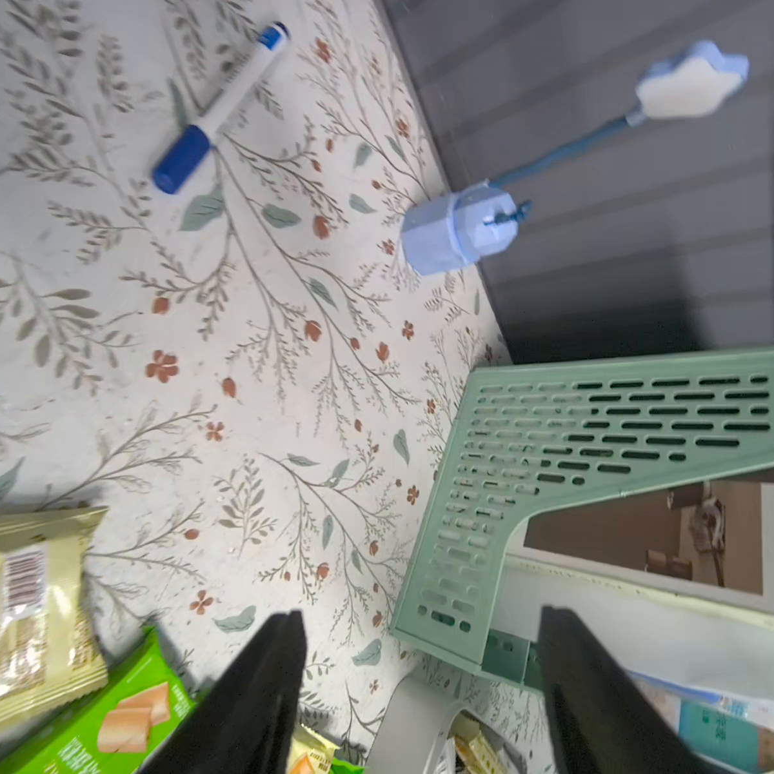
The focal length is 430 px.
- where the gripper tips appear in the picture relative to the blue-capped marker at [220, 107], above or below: below
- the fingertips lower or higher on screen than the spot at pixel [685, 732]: higher
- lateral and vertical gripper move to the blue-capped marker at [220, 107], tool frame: left 11.4 cm and up 11.0 cm
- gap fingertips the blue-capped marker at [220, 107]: 28.1 cm
